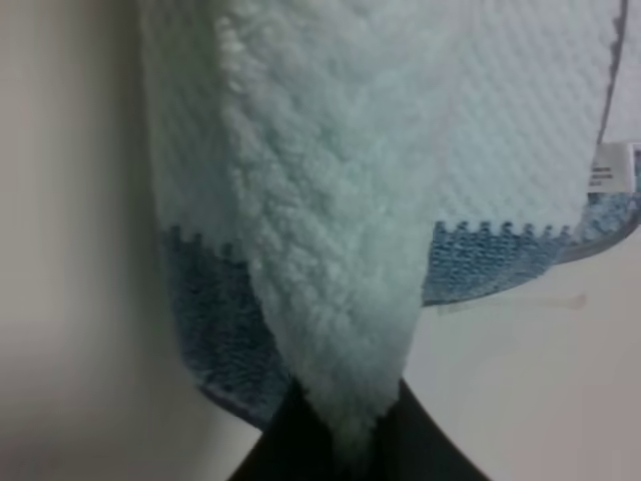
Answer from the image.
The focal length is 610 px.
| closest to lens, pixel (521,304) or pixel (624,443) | Pixel (521,304). |
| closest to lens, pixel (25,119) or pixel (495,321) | Pixel (25,119). |
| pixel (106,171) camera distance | 20.7cm. |
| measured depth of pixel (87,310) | 21.8cm. |
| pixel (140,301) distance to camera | 22.2cm. |
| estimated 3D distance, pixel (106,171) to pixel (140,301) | 4.8cm. |
